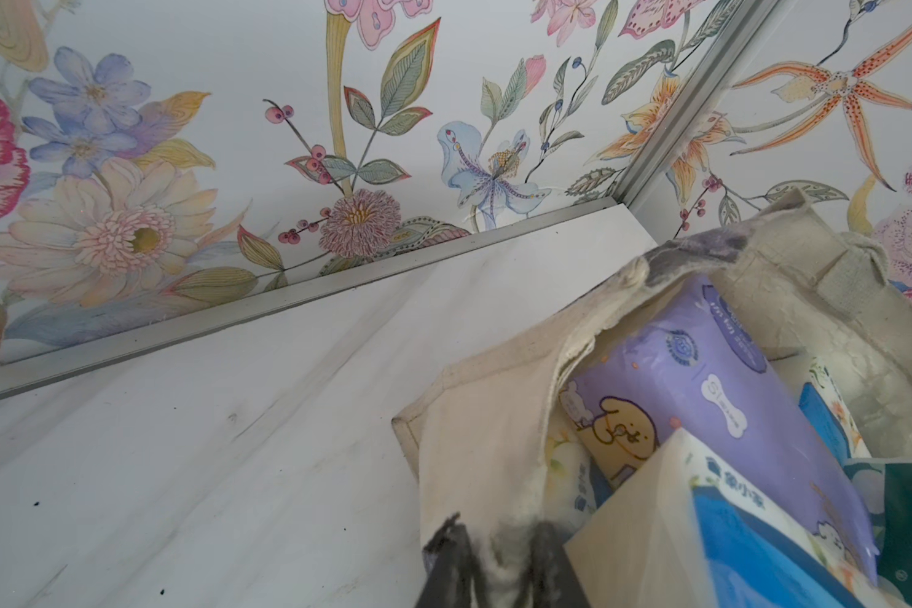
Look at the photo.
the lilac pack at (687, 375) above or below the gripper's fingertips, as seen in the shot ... above
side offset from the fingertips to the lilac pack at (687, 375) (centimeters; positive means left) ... -6.4
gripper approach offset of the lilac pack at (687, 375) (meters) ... 0.058
